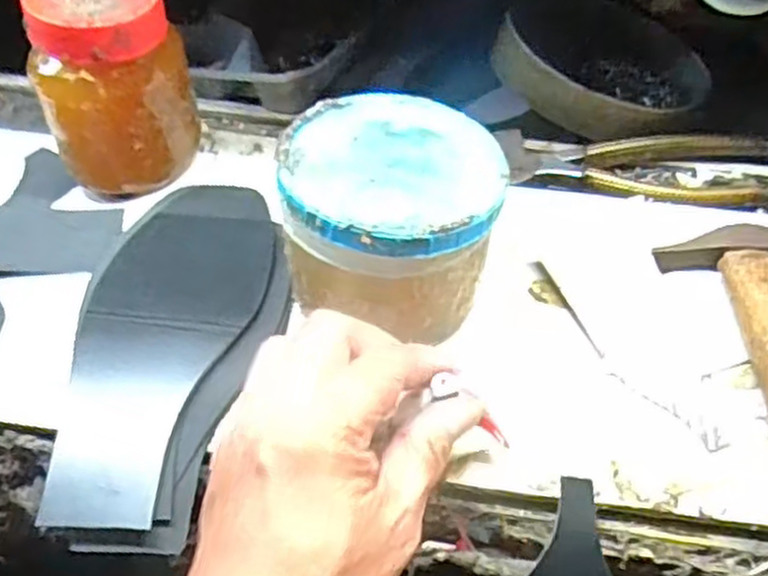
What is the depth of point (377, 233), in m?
0.33
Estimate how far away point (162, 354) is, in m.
0.37
